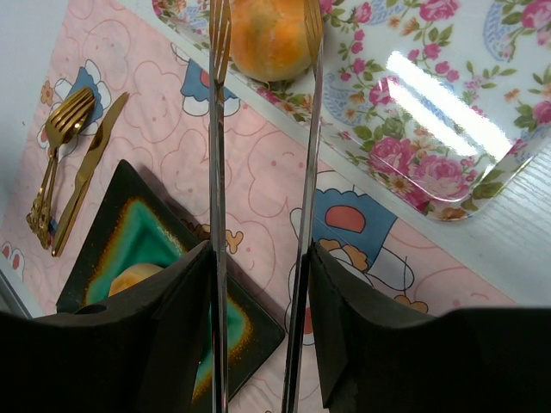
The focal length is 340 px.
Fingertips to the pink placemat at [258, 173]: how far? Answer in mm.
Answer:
118
